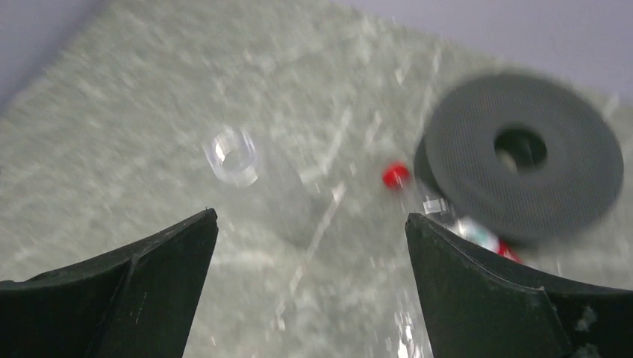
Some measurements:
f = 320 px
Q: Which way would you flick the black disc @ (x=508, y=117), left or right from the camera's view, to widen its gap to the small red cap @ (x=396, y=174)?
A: right
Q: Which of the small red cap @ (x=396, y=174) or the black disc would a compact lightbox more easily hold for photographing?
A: the small red cap
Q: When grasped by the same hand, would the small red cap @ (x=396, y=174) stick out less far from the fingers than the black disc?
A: yes
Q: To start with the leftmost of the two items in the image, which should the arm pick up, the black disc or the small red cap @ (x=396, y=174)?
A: the small red cap
